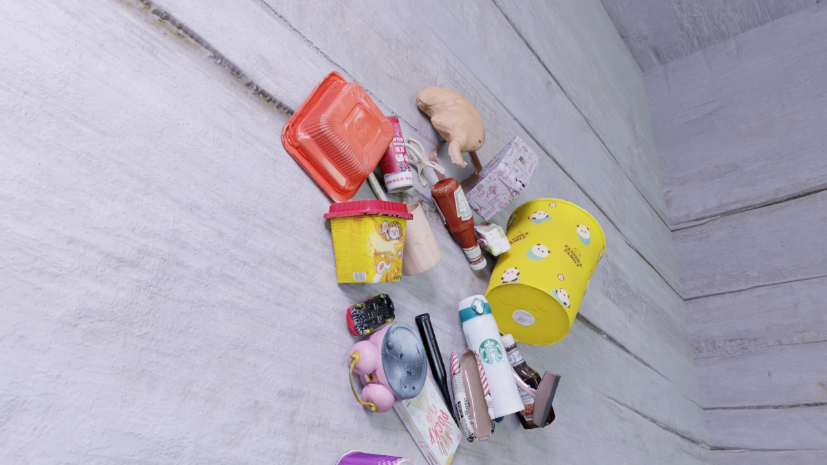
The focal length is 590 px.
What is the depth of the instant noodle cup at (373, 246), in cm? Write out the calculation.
Opposite edges: (324, 217), (412, 217)
Actual size ≈ 13.8 cm
Apparent size = 412 - 324 = 88 px
Depth = focal length · actual size / apparent size = 590 · 13.8 / 88 = 92.5 cm
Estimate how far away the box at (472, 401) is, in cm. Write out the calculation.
Opposite edges: (465, 350), (479, 441)
Actual size ≈ 16.3 cm
Apparent size = √((479 - 465)² + (441 - 350)²) = 92 px
Depth = focal length · actual size / apparent size = 590 · 16.3 / 92 = 104.5 cm
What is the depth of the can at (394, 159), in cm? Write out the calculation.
Opposite edges: (387, 117), (404, 190)
Actual size ≈ 13.7 cm
Apparent size = √((404 - 387)² + (190 - 117)²) = 75 px
Depth = focal length · actual size / apparent size = 590 · 13.7 / 75 = 107.8 cm
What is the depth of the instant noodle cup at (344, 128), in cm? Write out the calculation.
Opposite edges: (373, 100), (306, 173)
Actual size ≈ 15.8 cm
Apparent size = √((373 - 306)² + (173 - 100)²) = 99 px
Depth = focal length · actual size / apparent size = 590 · 15.8 / 99 = 94.2 cm
